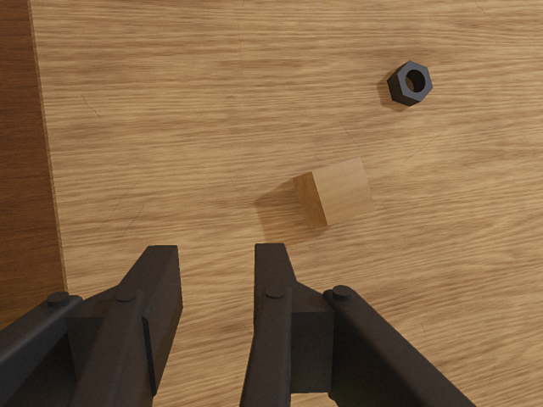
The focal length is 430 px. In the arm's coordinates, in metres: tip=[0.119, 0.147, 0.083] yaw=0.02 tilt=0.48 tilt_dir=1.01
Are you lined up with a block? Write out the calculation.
Block: at (334, 193)
Spot straight below the gripper: (179, 254)
Error right in the picture ≈ 0.087 m
Error up in the picture ≈ 0.034 m
Picture right, in the arm's axes = (cos(yaw), sin(yaw)) = (cos(0.02), sin(0.02)) = (1.000, 0.020)
Picture up, in the arm's axes = (-sin(yaw), cos(yaw)) = (-0.020, 1.000)
Move = error right × picture right + error up × picture up = 0.087 × (1.000, 0.020) + 0.034 × (-0.020, 1.000) = (0.086, 0.036) m
New position = tip + move = (0.119, 0.147) + (0.086, 0.036) = (0.205, 0.183) m
Length of the move = √(0.086² + 0.036²) = 0.093 m
Lined up (within 0.02 m)? 0.093 ≥ 0.02, so no
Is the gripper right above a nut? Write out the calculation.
Nut: at (417, 81)
Spot straight below the gripper: (179, 254)
Error right in the picture ≈ 0.167 m
Error up in the picture ≈ 0.117 m
Picture right, in the arm's axes = (cos(yaw), sin(yaw)) = (cos(0.02), sin(0.02)) = (1.000, 0.020)
Picture up, in the arm's axes = (-sin(yaw), cos(yaw)) = (-0.020, 1.000)
Move = error right × picture right + error up × picture up = 0.167 × (1.000, 0.020) + 0.117 × (-0.020, 1.000) = (0.165, 0.120) m
New position = tip + move = (0.119, 0.147) + (0.165, 0.120) = (0.284, 0.267) m
Length of the move = √(0.165² + 0.120²) = 0.204 m
Lined up (within 0.02 m)? 0.204 ≥ 0.02, so no
